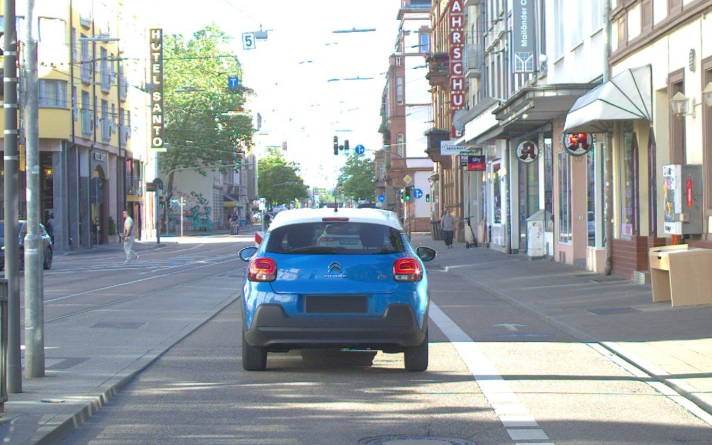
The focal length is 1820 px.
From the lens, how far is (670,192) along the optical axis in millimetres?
30518

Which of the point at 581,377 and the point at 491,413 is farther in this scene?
the point at 581,377

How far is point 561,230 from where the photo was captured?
48.5m

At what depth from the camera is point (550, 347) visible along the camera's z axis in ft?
63.8

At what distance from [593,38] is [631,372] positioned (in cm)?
2503

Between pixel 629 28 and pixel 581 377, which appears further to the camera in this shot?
pixel 629 28

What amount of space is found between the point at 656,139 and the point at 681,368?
609 inches

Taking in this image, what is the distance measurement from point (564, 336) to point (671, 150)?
31.8ft

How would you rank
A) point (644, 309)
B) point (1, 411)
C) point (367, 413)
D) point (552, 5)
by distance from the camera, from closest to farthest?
point (1, 411) → point (367, 413) → point (644, 309) → point (552, 5)

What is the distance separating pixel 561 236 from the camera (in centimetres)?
4840

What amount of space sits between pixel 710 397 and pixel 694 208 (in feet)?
39.2

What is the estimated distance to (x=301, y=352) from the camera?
16.1 metres

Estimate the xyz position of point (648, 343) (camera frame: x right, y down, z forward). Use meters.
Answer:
(3.20, 1.31, 19.89)

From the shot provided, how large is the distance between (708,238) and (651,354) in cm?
902

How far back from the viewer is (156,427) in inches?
510

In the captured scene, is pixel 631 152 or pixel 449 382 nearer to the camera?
pixel 449 382

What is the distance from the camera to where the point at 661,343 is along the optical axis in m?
19.7

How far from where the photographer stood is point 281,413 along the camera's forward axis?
45.2 ft

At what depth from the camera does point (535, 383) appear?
1590cm

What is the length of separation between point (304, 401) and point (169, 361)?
354 centimetres

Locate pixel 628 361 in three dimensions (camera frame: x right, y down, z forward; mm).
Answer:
(2716, 1377, 18142)

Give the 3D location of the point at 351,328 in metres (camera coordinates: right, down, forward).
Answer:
(-0.04, 0.90, 15.57)

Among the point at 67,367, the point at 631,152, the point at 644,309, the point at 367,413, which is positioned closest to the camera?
the point at 367,413
